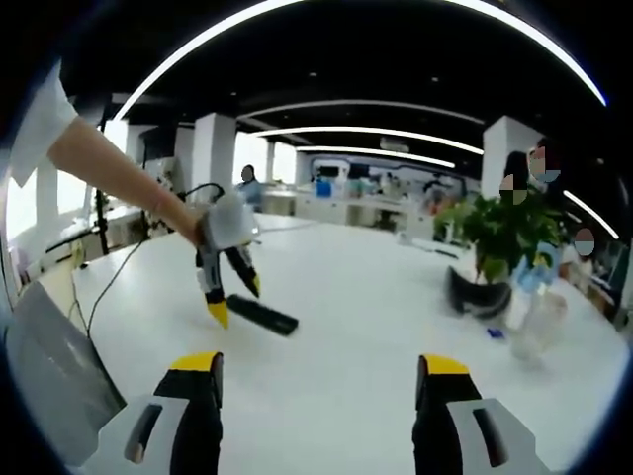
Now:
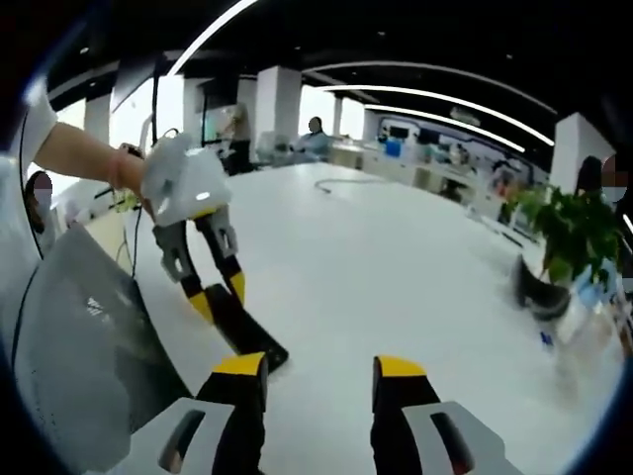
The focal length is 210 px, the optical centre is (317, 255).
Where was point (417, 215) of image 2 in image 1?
[347, 251]
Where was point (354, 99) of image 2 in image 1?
[286, 143]
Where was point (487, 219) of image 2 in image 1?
[418, 241]
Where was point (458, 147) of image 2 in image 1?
[388, 177]
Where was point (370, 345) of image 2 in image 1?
[310, 378]
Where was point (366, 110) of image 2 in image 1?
[298, 152]
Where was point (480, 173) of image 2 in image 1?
[411, 197]
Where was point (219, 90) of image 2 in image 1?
[159, 138]
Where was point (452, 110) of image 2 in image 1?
[381, 141]
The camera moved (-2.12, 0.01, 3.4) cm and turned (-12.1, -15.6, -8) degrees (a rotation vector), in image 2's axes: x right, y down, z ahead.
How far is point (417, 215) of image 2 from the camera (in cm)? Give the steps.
Same point in image 1: (347, 251)
Lens distortion: too large to triangulate
Estimated depth ≈ 61.2 cm
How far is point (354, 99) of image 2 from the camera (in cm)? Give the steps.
Same point in image 1: (286, 143)
Lens distortion: too large to triangulate
Estimated depth ≈ 452.8 cm
